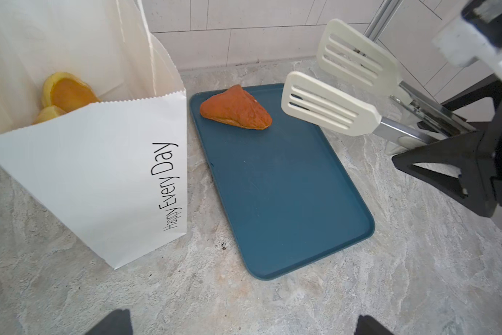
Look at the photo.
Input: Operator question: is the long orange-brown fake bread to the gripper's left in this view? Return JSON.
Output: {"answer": true}
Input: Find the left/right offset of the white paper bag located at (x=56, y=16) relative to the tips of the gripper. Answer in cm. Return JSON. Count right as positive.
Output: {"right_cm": -19.0}
